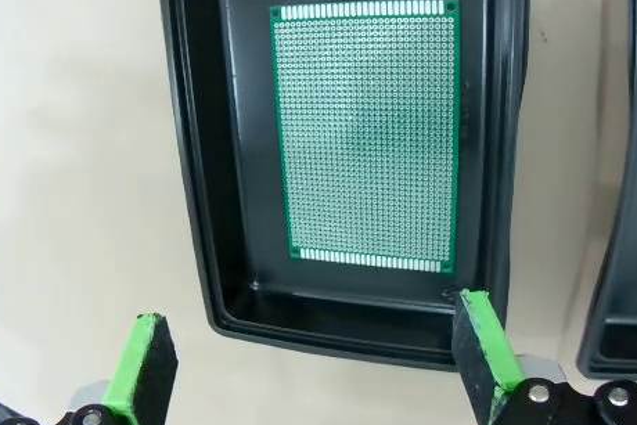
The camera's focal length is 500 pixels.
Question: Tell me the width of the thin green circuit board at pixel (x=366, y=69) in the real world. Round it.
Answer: 8 cm.

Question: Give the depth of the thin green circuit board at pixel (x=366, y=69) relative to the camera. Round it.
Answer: 20 cm.

